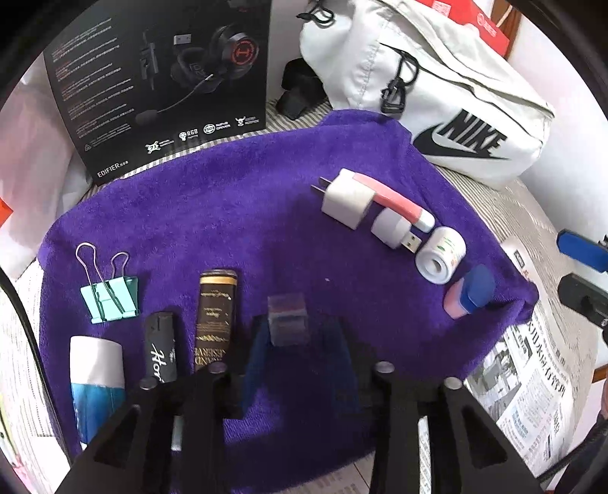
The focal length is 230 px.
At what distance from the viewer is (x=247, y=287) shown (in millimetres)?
138

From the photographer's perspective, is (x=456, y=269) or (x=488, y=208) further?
(x=488, y=208)

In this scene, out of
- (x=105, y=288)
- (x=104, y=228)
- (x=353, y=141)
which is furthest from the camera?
(x=353, y=141)

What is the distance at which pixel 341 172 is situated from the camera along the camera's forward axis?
0.609 ft

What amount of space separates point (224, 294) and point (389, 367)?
92mm

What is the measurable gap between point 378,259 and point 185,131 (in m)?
0.220

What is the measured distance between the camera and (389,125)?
186 mm

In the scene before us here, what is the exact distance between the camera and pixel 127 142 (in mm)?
161

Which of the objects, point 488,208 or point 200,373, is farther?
point 488,208

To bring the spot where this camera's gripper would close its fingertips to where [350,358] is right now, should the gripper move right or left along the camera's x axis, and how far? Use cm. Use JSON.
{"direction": "right", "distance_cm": 1.9}

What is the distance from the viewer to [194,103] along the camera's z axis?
16.9 cm

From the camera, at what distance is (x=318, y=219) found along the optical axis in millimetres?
167

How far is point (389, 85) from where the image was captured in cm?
14.8

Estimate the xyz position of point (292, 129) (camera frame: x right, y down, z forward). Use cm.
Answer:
(-1.0, -15.6, 23.7)

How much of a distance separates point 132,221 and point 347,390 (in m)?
0.180

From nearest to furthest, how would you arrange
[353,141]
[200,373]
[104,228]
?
[200,373]
[104,228]
[353,141]

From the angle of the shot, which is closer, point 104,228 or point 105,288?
point 105,288

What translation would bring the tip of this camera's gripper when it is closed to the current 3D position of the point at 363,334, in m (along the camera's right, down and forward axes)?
(0.038, 0.007, 0.000)

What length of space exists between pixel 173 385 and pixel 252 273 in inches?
3.38

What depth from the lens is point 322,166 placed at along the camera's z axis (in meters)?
0.190

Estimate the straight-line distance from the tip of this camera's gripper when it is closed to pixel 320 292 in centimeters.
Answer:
2.4

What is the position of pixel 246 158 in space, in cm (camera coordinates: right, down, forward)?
(-4.2, -8.2, 16.5)

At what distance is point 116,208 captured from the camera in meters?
0.135

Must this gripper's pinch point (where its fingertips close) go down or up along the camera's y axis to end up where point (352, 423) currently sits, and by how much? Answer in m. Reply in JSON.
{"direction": "down", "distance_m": 0.053}

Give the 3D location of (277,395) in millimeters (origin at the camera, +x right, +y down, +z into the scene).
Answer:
(-12, 70, 110)

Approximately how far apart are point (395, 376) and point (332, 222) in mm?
120

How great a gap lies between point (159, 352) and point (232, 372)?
59mm
